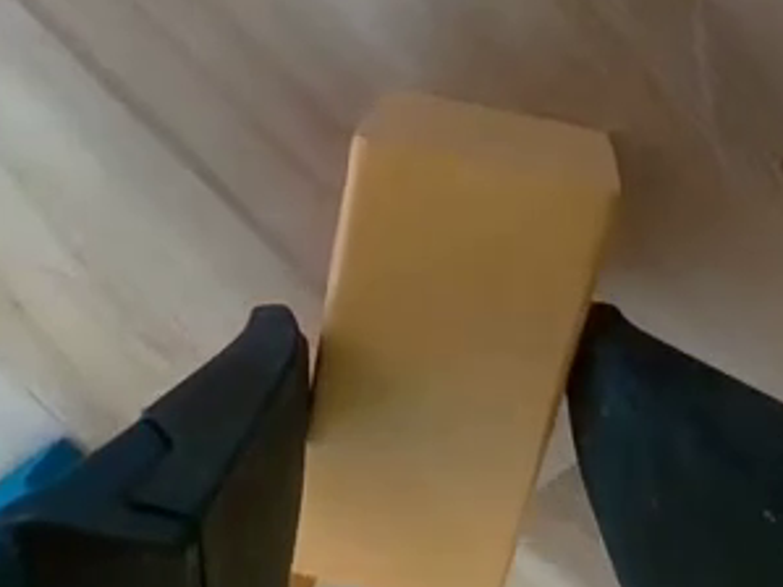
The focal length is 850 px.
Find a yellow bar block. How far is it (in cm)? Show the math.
Pixel: (480, 200)
Edges: (324, 326), (563, 383)
Span in the image = √((563 - 324)² + (383 - 326)²) = 246 px
Physical span ≈ 2.7 cm
Distance = focal length × physical span / span in the image = 850 × 2.7 / 246 = 9.3 cm
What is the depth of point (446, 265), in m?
0.092
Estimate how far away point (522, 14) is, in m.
0.111
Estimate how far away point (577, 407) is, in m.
0.100
